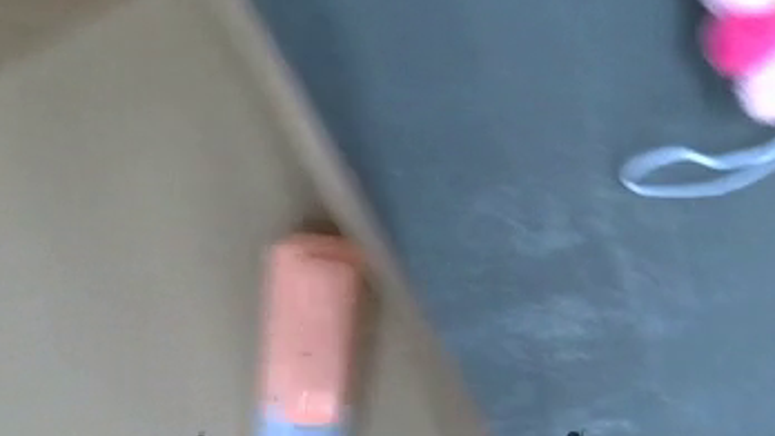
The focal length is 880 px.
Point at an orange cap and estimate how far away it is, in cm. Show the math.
Location: (312, 268)
Edges: (298, 422), (317, 234)
Apparent span = sqrt((317 - 298)^2 + (422 - 234)^2) = 189 px
Physical span ≈ 4.7 cm
Distance from the camera = focal length * physical span / apparent span = 880 * 4.7 / 189 = 21.9 cm
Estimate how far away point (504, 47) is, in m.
0.22
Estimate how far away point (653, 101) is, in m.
0.22
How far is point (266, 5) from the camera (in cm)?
21.2
